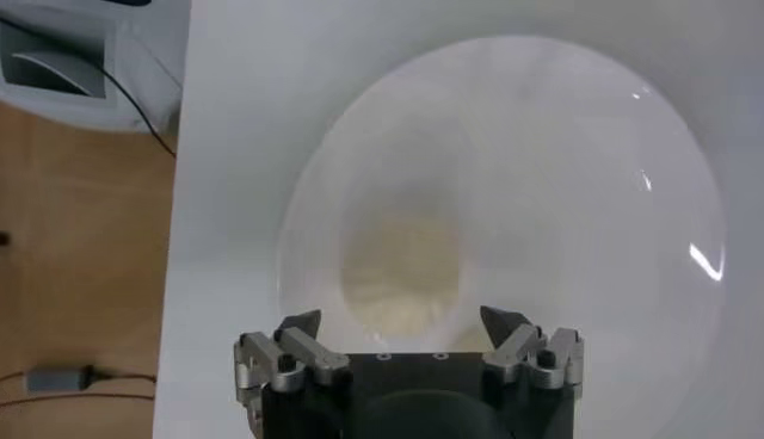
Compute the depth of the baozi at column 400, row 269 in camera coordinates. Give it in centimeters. 27.2 centimeters
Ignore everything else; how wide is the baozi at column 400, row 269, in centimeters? 8.1 centimeters
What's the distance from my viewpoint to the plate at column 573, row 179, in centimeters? 27.9 centimeters
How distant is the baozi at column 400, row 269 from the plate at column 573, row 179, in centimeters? 13.9 centimeters
